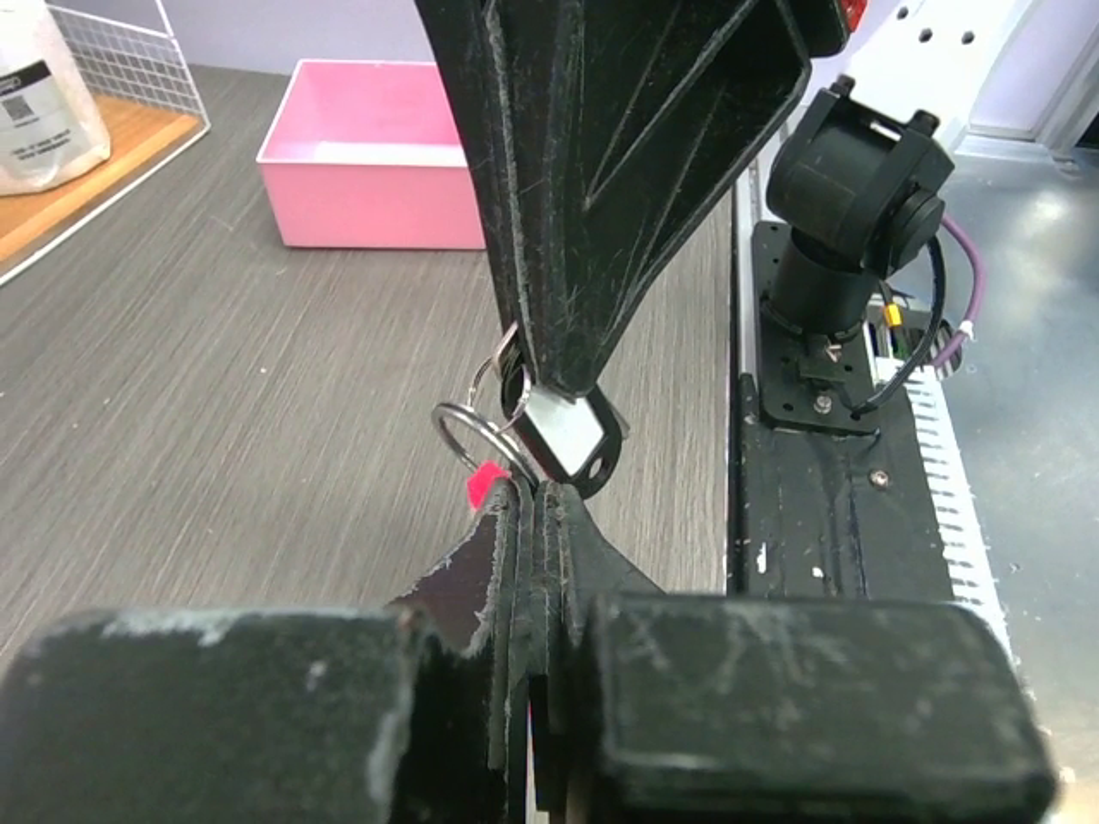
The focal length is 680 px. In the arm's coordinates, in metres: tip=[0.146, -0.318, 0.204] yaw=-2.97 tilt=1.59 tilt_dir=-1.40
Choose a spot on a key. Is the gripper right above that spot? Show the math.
Key: at (567, 438)
Going straight down, the gripper lands at: (536, 498)
Gap right in the picture ≈ 0.006 m
Gap up in the picture ≈ 0.008 m
Picture right, in the arm's axes = (cos(yaw), sin(yaw)) = (cos(-2.97), sin(-2.97)) = (-0.985, -0.171)
Picture up, in the arm's axes = (-sin(yaw), cos(yaw)) = (0.171, -0.985)
Move = gap right × picture right + gap up × picture up = 0.006 × (-0.985, -0.171) + 0.008 × (0.171, -0.985) = (-0.005, -0.009) m
Goal = tip + move = (0.146, -0.318) + (-0.005, -0.009) = (0.141, -0.327) m
Length of the move = √((-0.005)² + (-0.009)²) = 0.010 m
Lined up (within 0.02 m)? 0.010 < 0.02, so yes
